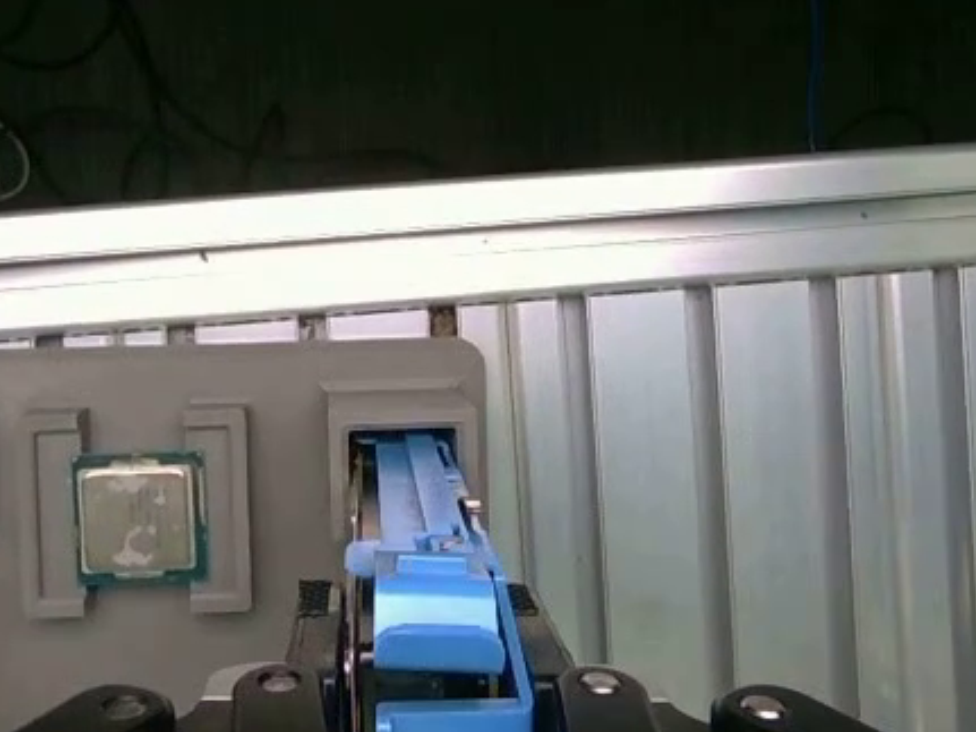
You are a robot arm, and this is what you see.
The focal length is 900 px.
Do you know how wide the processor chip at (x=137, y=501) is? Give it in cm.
approx. 3.5 cm
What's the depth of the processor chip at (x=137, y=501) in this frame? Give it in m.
approx. 0.253 m
